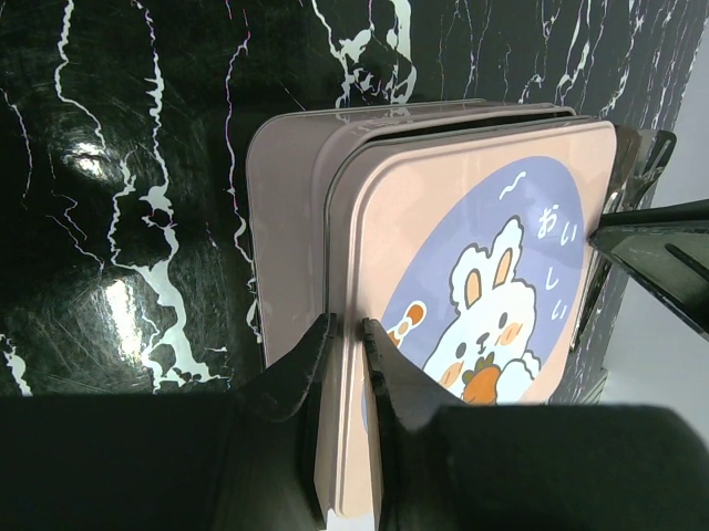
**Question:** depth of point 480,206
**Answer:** Around 0.172 m.

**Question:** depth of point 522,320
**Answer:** Around 0.236 m.

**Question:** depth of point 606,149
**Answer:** Around 0.225 m.

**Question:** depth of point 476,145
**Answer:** Around 0.158 m.

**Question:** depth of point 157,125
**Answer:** Around 0.146 m.

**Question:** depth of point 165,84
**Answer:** Around 0.144 m.

